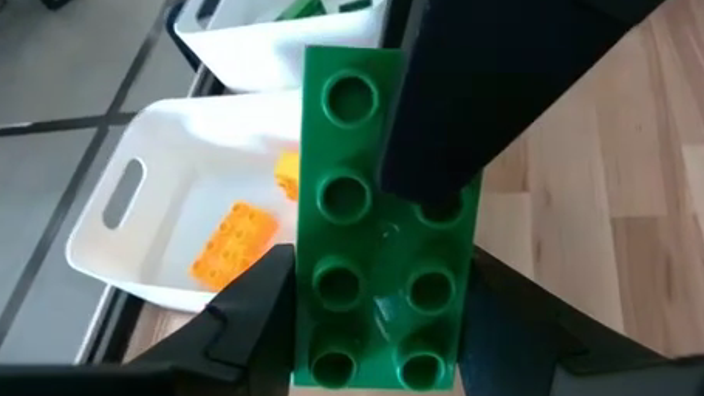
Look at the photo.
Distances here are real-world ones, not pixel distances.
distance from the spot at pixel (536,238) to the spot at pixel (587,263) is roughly 3.1 cm
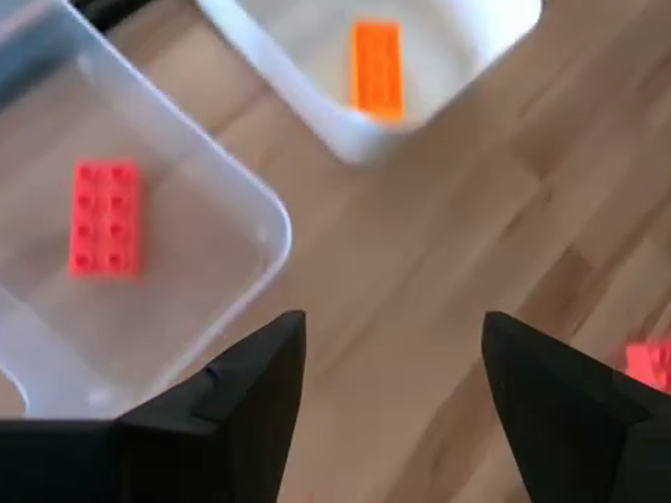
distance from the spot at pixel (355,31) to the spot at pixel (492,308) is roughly 20.1 cm
